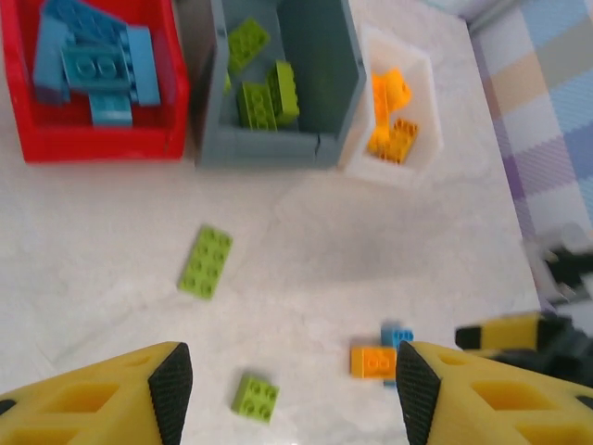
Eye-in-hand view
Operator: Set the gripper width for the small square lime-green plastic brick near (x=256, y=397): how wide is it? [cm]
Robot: about 3.6 cm
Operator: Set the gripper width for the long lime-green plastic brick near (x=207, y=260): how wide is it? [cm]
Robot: about 3.3 cm
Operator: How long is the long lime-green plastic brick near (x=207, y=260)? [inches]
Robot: about 2.6 in
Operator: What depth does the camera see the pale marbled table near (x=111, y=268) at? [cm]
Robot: about 30.7 cm
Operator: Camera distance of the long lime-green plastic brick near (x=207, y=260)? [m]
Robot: about 0.339 m
